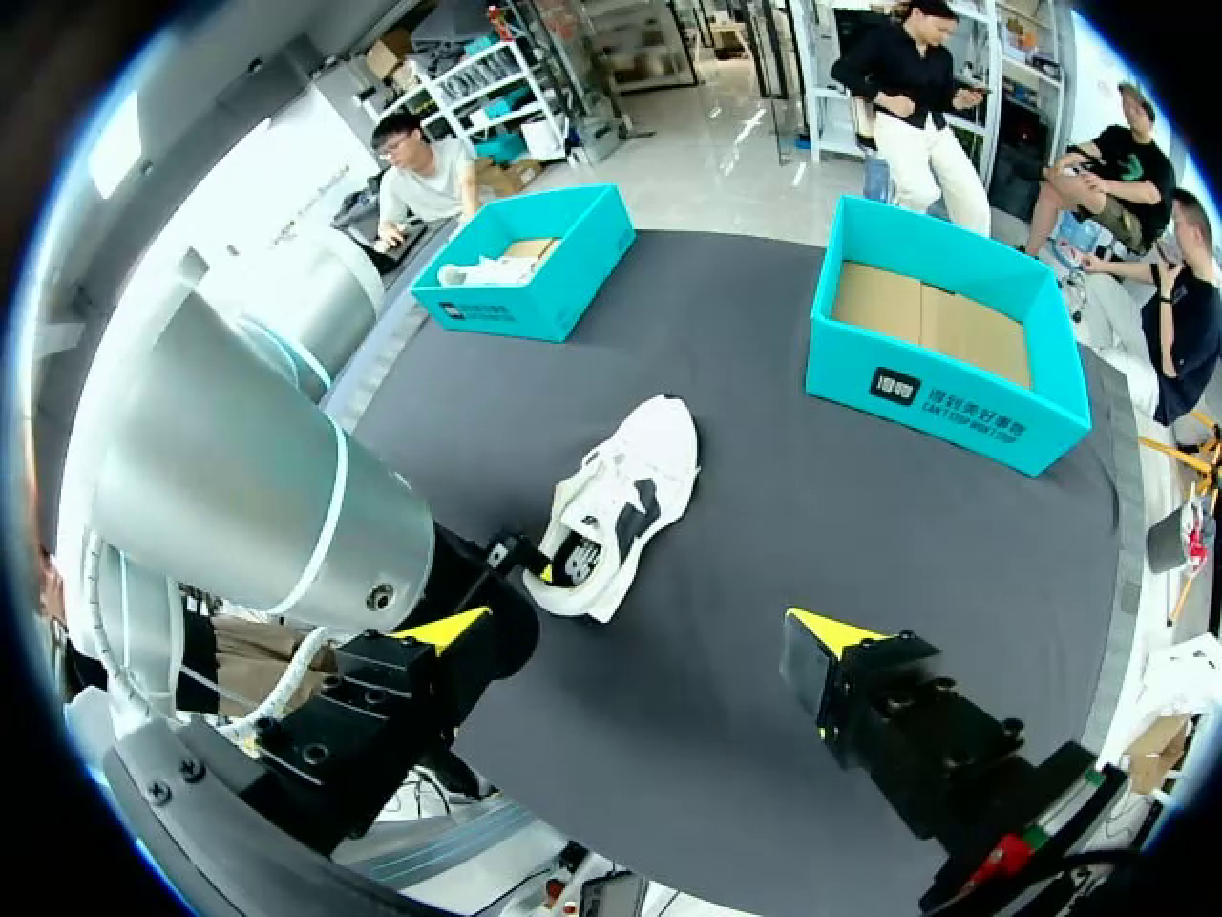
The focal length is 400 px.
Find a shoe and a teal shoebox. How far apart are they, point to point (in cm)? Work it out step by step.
Shoe: at (634, 486), depth ≈ 43.5 cm
Teal shoebox: at (927, 304), depth ≈ 47.8 cm
Difference in the image plane ≈ 53.8 cm
Depth difference = 47.8 - 43.5 = 4.3 cm
Distance = sqrt(difference in the image plane^2 + depth difference^2) = sqrt(53.8^2 + 4.3^2) = 54.0 cm
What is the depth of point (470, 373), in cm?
69.8
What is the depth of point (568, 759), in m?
0.391
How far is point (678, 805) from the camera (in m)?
0.337
